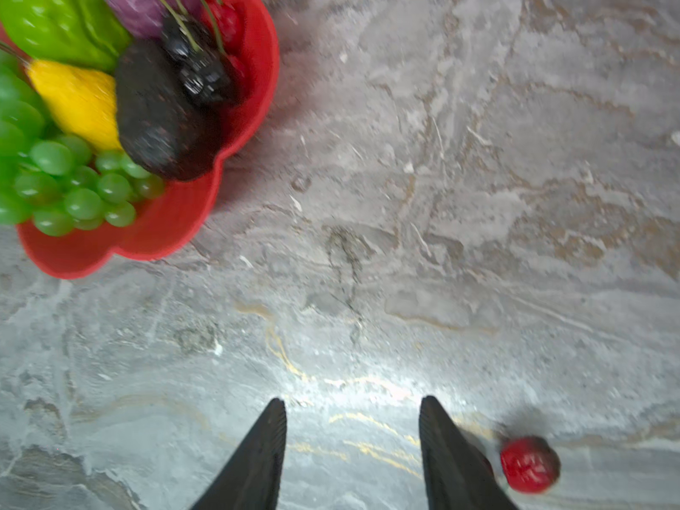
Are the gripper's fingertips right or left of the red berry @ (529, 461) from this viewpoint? Left.
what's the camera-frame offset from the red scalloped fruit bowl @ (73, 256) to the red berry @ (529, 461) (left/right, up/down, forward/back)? 274 mm to the right, then 97 mm down, then 43 mm back.
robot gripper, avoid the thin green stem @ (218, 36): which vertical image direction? Down.
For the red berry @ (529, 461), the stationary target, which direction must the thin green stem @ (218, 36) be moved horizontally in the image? Right.
